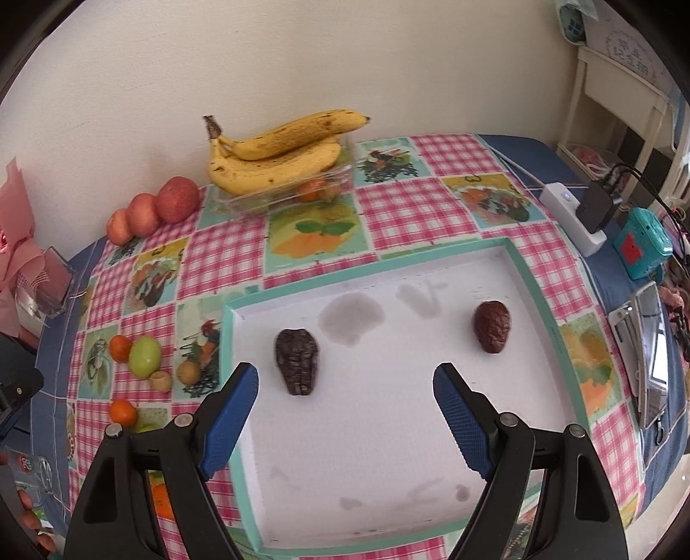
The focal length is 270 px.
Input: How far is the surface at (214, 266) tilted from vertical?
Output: 90°
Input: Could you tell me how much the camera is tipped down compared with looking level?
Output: 54°
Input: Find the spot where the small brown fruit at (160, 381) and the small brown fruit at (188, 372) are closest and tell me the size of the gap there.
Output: 2.1 cm
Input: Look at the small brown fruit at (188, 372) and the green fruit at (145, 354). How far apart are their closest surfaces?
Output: 4.0 cm
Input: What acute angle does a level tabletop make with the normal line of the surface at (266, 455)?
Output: 87°
